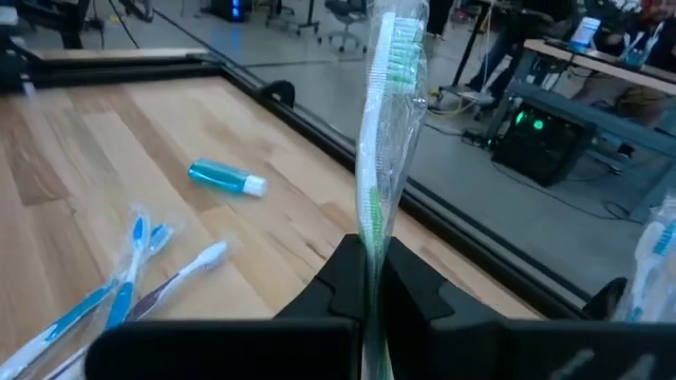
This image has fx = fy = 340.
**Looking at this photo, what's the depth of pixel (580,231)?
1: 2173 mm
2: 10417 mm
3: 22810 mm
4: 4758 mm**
1

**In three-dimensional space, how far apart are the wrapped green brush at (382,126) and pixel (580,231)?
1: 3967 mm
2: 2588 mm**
2

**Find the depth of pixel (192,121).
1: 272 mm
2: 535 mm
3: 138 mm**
2

